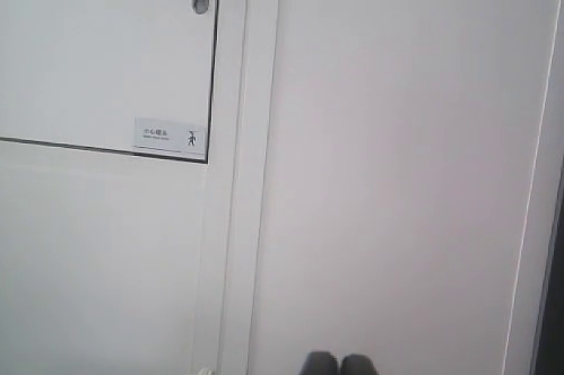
Input: The white paper tag near [165, 138]: how wide?
Output: 65 millimetres
Input: How long is the white paper tag near [165, 138] in reality?
Output: 147 millimetres
